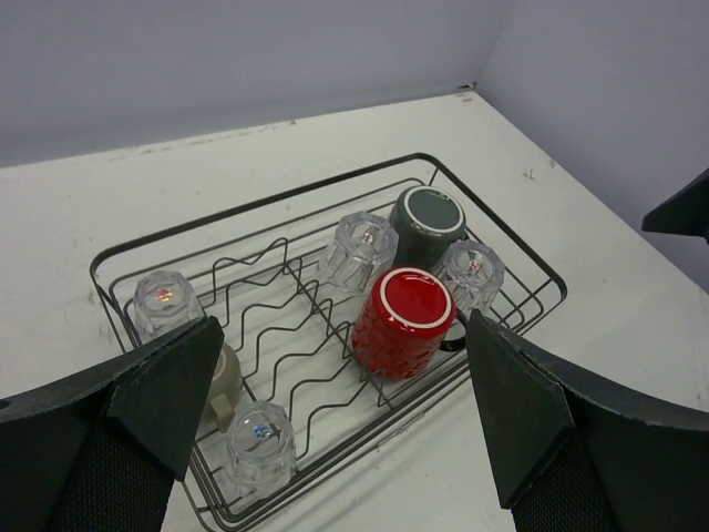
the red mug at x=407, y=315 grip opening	112 mm.
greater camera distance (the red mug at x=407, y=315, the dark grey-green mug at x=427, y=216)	The dark grey-green mug.
